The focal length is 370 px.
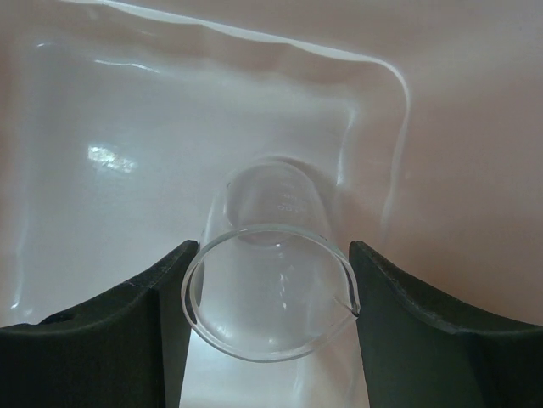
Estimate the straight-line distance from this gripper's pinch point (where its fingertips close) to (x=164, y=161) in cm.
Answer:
7.6

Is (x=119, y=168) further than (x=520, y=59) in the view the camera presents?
No

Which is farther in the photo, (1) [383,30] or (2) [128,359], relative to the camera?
(1) [383,30]

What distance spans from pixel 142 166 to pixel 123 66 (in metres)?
0.047

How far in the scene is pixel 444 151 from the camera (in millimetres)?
208

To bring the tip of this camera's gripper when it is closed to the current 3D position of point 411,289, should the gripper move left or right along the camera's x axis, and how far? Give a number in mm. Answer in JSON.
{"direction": "right", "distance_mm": 34}

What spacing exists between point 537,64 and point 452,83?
0.054 meters

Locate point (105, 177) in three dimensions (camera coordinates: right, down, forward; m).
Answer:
(-0.082, -0.013, 0.183)

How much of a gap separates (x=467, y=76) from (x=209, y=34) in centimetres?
14.2

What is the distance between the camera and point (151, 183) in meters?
0.186

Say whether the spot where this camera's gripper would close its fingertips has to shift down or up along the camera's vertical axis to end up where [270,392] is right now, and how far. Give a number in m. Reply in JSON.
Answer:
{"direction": "down", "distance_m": 0.092}

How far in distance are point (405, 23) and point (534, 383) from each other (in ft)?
0.634

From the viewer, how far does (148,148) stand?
0.183 m

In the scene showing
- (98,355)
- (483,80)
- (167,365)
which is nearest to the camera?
(98,355)

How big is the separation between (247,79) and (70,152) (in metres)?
0.093

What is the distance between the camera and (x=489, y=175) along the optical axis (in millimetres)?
214

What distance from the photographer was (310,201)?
198 millimetres

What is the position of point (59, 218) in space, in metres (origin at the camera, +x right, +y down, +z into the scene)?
(-0.105, 0.007, 0.183)

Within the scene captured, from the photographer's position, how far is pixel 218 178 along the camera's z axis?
0.623 feet

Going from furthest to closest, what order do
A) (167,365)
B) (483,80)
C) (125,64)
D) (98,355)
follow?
(483,80) → (125,64) → (167,365) → (98,355)

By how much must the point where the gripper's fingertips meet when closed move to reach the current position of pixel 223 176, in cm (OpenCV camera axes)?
(-2.6, -3.2, 4.1)

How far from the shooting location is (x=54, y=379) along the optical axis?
0.056 m

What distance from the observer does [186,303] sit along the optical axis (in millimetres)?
124

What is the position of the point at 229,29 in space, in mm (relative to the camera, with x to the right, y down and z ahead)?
(-19, -78, 166)

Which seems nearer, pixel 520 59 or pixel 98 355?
pixel 98 355

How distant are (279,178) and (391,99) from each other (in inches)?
2.93

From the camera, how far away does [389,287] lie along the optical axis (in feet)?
0.311
